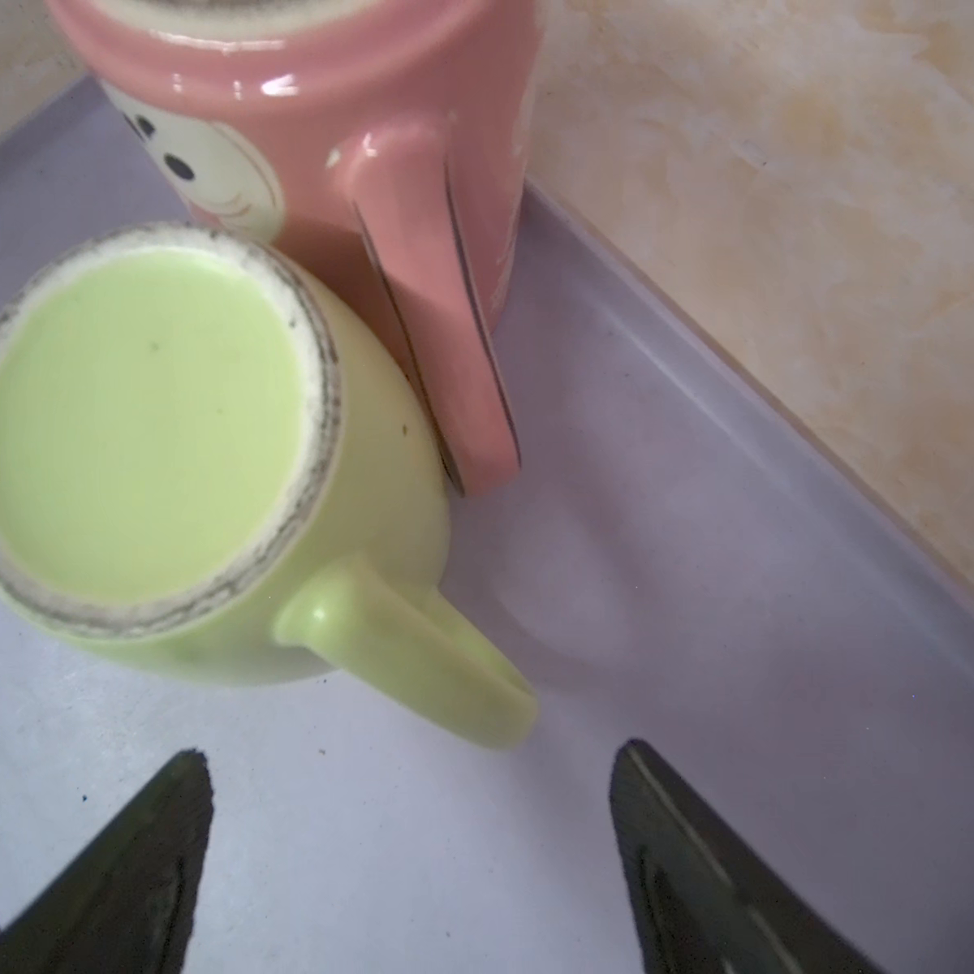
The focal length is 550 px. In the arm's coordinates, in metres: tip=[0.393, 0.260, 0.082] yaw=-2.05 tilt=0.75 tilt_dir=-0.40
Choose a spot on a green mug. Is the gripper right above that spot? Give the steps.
Green mug: pixel (142, 422)
Where the gripper would land: (430, 725)
Gap right in the picture ≈ -0.037 m
Gap up in the picture ≈ 0.049 m
Picture right, in the arm's axes = (cos(yaw), sin(yaw)) = (cos(-2.05), sin(-2.05)) = (-0.461, -0.887)
Picture up, in the arm's axes = (-sin(yaw), cos(yaw)) = (0.887, -0.461)
Move = gap right × picture right + gap up × picture up = -0.037 × (-0.461, -0.887) + 0.049 × (0.887, -0.461) = (0.061, 0.010) m
Goal = tip + move = (0.393, 0.260) + (0.061, 0.010) = (0.454, 0.270) m
Length of the move = √(0.061² + 0.010²) = 0.062 m
Lined up (within 0.02 m)? 0.062 ≥ 0.02, so no
